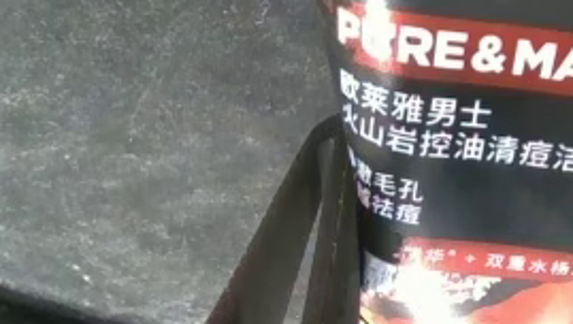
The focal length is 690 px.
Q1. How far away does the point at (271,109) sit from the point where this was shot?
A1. Approx. 0.135 meters

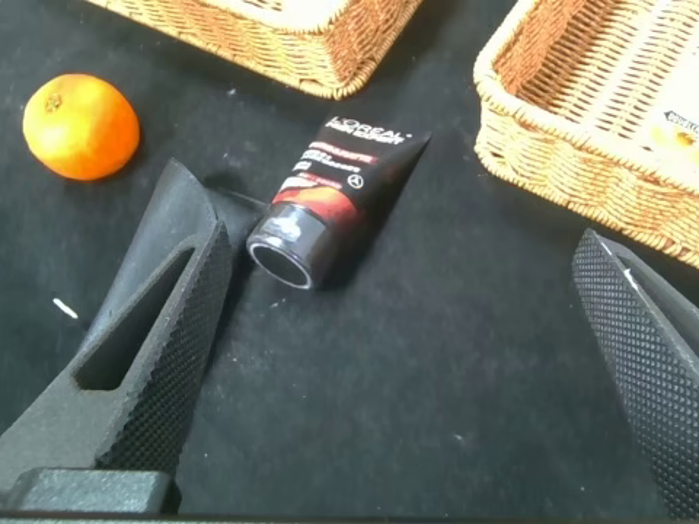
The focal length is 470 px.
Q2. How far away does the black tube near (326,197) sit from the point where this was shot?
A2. Approx. 0.271 meters

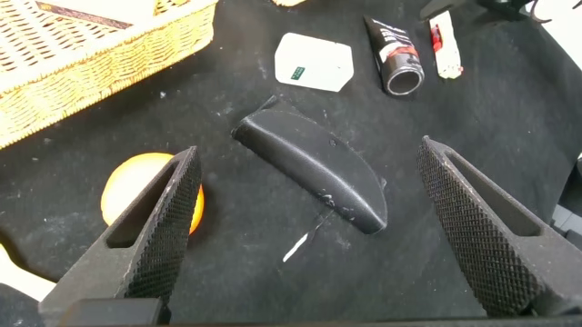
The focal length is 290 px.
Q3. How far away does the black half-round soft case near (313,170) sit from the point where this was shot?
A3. Approx. 0.281 meters

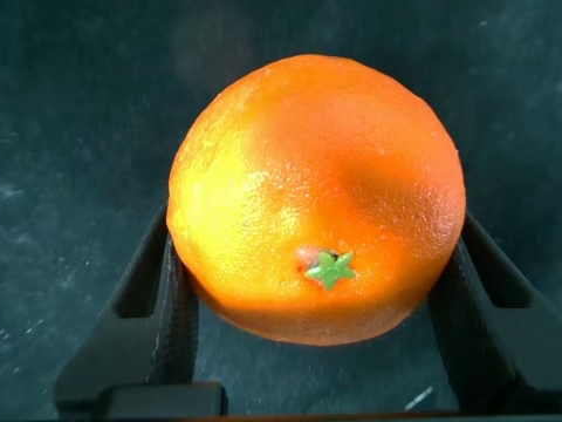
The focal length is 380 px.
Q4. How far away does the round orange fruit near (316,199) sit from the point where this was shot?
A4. Approx. 0.073 meters

